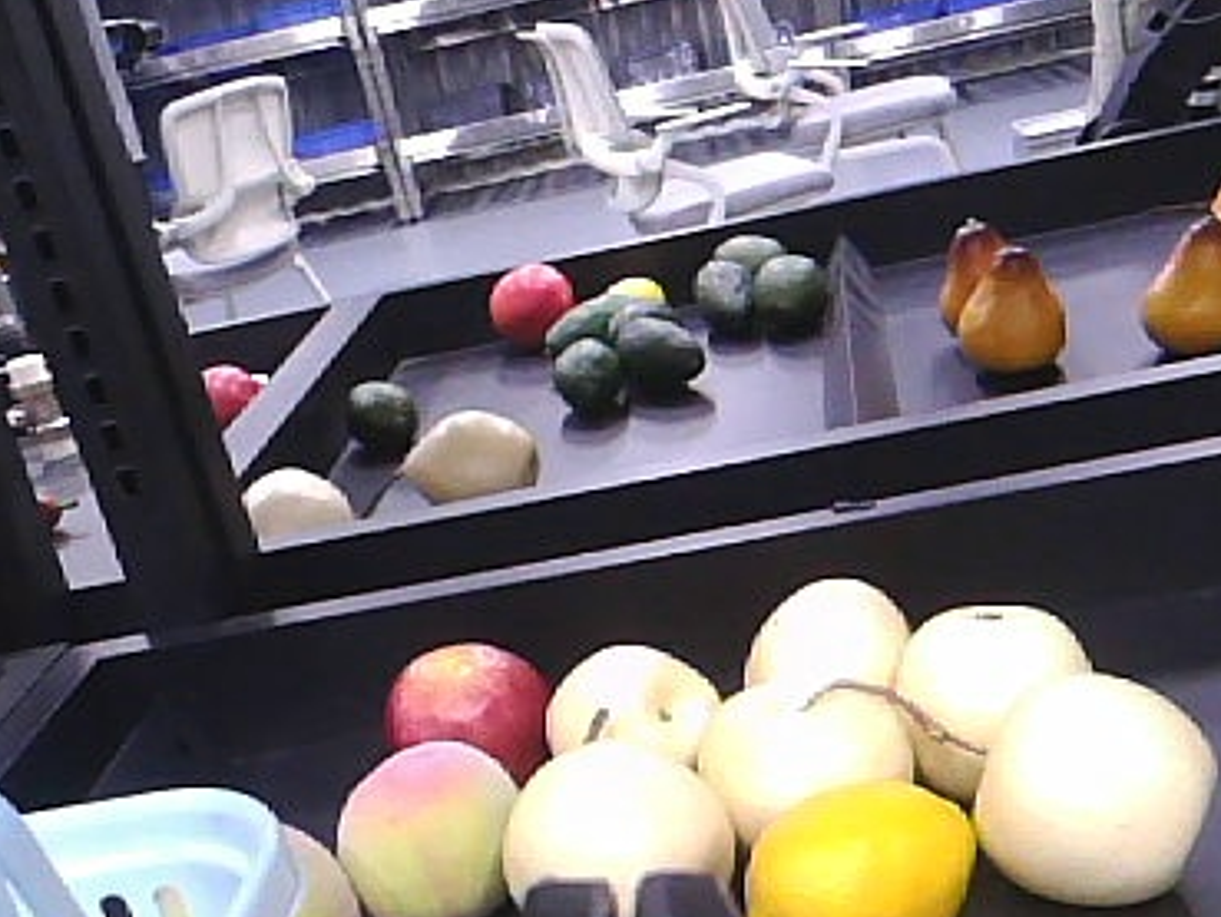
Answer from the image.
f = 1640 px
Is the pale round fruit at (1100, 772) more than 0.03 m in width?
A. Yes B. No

A

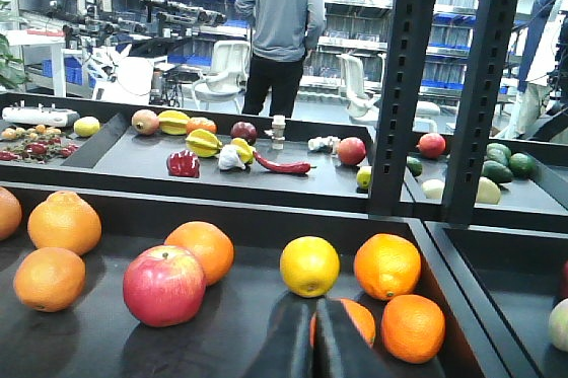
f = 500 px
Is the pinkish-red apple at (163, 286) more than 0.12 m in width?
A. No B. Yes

A

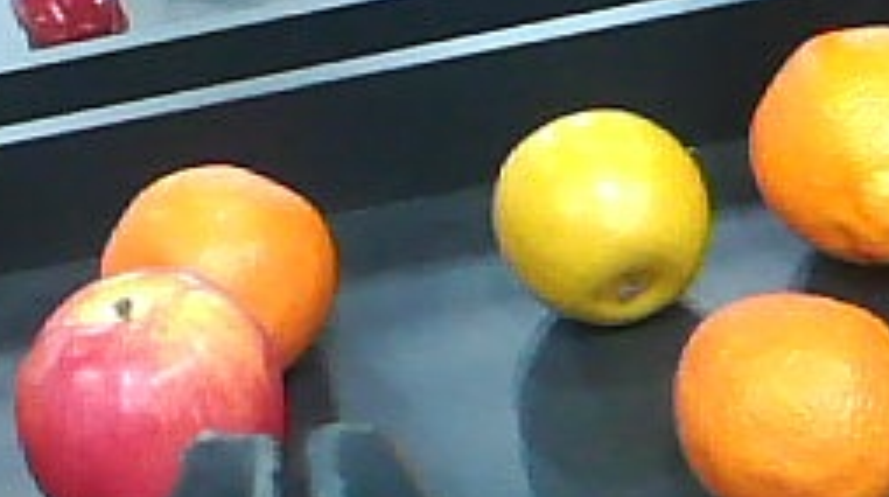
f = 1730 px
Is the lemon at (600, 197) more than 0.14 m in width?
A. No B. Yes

A

